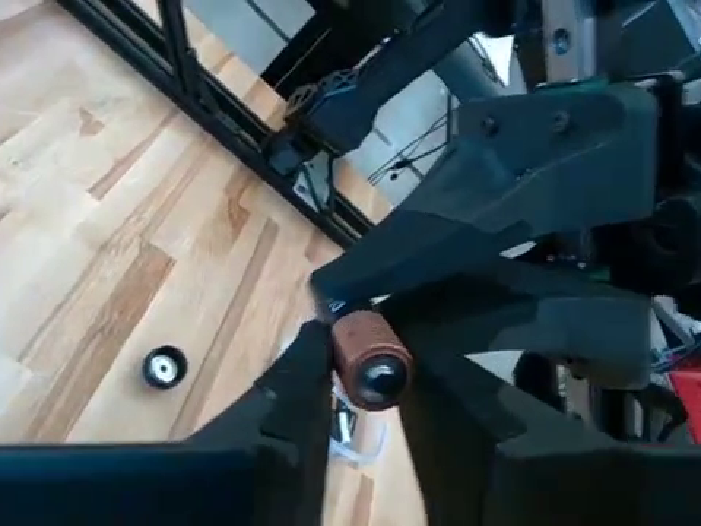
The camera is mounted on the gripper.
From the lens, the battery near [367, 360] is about 8.5 cm away.
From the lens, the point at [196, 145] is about 54.7 cm away.
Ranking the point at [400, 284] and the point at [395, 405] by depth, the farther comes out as the point at [400, 284].
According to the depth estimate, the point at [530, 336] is 13.5 cm from the camera.
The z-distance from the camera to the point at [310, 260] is 60.5 cm.
